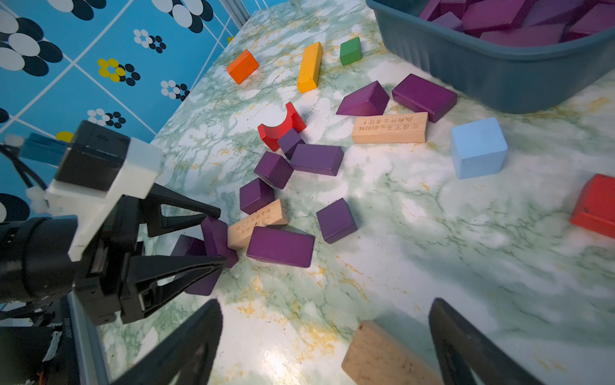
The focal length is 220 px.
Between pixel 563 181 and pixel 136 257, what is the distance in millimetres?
329

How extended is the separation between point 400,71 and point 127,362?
18.20 inches

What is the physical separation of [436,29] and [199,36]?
65.4 centimetres

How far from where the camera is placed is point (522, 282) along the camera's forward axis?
0.458 ft

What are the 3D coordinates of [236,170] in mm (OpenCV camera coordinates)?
(-124, -25, 322)

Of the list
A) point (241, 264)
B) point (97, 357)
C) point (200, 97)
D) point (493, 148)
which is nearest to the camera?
point (493, 148)

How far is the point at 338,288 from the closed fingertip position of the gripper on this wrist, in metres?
0.097

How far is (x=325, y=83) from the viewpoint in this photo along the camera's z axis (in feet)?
1.069

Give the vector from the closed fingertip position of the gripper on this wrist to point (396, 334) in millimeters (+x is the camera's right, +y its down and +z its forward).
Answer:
(54, 47, 60)

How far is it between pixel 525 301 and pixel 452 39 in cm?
18.1

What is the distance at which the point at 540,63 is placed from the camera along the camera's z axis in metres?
0.136

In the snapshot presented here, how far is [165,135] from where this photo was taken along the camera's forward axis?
1.674 feet

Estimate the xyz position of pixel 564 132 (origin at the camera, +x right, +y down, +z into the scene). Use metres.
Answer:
(0.191, -0.040, 0.167)

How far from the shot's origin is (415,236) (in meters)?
0.178

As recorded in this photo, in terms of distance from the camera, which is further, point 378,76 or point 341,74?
point 341,74

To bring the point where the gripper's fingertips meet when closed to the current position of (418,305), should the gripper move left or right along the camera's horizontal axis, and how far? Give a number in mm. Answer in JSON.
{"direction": "right", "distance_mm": 71}

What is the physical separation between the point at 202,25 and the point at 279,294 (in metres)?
0.701

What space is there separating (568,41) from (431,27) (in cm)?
10.6

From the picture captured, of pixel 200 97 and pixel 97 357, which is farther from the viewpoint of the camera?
pixel 200 97

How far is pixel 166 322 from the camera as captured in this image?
0.253 m

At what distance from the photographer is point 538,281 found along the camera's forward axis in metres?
0.137

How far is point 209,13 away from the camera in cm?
59.5

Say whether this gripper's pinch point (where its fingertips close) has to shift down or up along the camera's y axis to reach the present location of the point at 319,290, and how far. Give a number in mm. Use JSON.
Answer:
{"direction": "down", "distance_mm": 35}

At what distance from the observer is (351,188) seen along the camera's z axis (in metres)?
0.226

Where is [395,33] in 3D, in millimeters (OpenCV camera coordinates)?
(85, -162, 242)

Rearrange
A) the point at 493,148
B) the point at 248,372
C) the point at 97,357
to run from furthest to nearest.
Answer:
the point at 97,357 > the point at 248,372 > the point at 493,148
